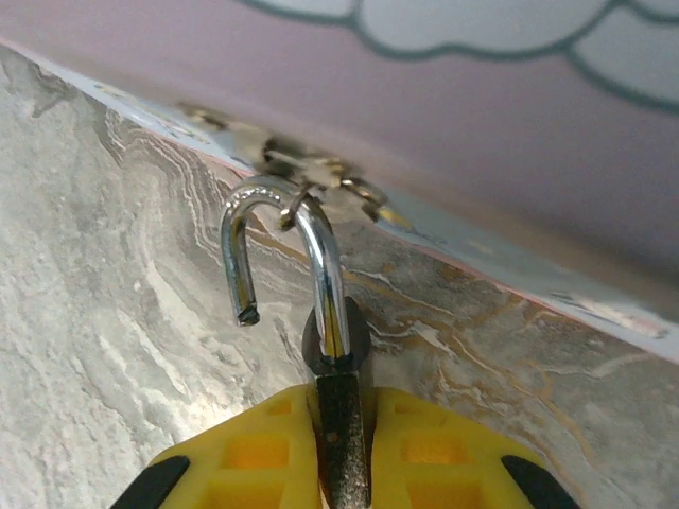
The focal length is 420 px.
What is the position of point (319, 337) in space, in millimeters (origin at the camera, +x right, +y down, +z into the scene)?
(-4, 15, 75)

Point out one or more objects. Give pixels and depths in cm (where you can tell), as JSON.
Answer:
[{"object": "pastel cartoon tin", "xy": [447, 95]}, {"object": "small black padlock", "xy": [332, 296], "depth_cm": 6.9}]

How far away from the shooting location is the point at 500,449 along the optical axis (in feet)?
0.213

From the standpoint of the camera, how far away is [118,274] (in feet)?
0.405

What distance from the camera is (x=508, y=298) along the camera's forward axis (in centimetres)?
9.7

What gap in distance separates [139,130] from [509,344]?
0.122m

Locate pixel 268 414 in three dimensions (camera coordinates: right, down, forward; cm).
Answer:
(-1.4, 3.0, 7.9)

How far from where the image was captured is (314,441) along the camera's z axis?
0.226ft

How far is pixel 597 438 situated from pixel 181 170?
0.416 feet

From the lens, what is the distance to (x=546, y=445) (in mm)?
92

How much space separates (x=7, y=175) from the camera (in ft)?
0.454

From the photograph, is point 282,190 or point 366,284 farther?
point 366,284

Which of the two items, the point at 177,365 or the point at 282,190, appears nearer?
the point at 282,190

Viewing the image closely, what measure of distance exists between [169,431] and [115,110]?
0.326 feet

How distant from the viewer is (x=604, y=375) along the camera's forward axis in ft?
0.298

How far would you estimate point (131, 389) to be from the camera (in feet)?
0.387

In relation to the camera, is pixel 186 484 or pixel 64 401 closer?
pixel 186 484
